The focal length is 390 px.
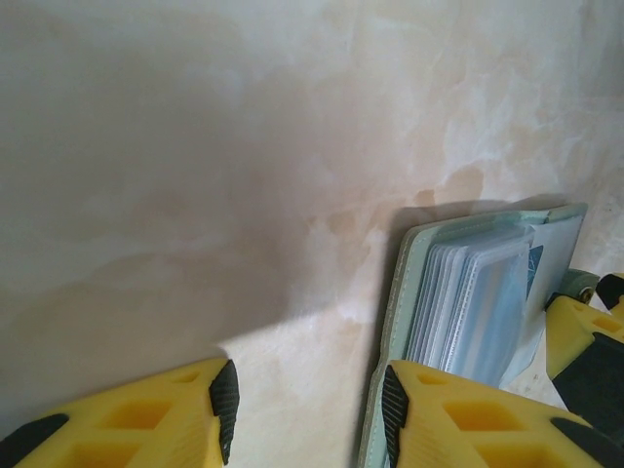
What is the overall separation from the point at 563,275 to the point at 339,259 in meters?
0.18

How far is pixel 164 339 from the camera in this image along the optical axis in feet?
0.26

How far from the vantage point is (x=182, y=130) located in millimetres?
69

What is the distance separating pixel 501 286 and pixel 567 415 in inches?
3.21

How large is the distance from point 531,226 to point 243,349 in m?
0.13

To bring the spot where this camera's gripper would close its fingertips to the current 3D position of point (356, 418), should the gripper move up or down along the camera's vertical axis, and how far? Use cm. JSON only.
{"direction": "down", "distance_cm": 3.0}

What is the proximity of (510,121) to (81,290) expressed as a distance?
5.78 inches

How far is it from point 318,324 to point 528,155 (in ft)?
0.39

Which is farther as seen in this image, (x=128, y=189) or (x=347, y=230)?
(x=347, y=230)

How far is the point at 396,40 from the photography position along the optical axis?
0.310 ft

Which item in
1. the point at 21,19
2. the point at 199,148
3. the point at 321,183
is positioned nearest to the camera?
the point at 21,19

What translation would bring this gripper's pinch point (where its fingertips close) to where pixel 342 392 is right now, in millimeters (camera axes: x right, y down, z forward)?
(11, 17, 32)

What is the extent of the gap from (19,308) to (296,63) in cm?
6.8

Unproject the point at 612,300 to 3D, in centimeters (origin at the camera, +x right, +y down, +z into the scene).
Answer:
(17.8, 3.7, 22.0)

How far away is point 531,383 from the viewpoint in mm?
268

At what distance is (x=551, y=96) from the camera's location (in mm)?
156

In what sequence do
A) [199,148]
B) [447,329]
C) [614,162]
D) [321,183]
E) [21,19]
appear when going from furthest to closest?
[614,162] → [447,329] → [321,183] → [199,148] → [21,19]

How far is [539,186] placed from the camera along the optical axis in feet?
0.57

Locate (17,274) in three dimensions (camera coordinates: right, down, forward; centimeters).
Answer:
(-4.6, 0.6, 6.0)

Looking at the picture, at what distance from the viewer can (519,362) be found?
20.5cm

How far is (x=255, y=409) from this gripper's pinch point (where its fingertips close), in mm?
20

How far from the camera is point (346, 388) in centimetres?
12.6

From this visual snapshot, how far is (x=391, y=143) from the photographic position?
10.4cm

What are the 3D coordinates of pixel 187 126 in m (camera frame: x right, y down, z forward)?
(-0.021, -0.020, 0.070)

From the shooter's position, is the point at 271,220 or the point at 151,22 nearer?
the point at 151,22

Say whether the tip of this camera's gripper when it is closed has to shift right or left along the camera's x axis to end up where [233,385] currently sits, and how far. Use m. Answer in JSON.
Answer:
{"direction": "left", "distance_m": 0.018}

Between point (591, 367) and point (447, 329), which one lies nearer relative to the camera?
point (447, 329)
